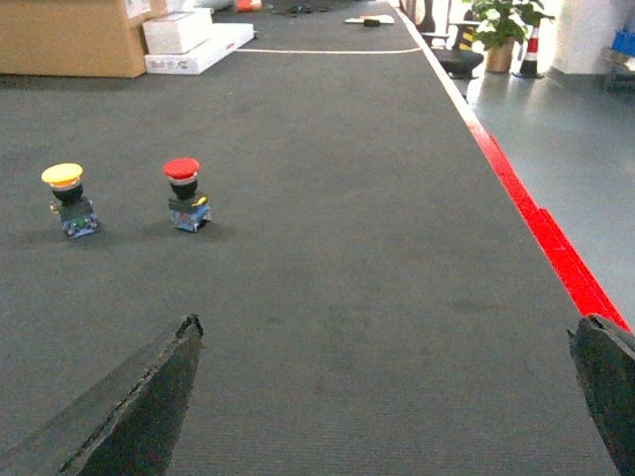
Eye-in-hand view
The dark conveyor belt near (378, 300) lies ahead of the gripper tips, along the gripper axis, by 27.1 cm.
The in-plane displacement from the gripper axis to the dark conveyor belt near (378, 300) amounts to 2.2 cm right and 21.3 cm down.
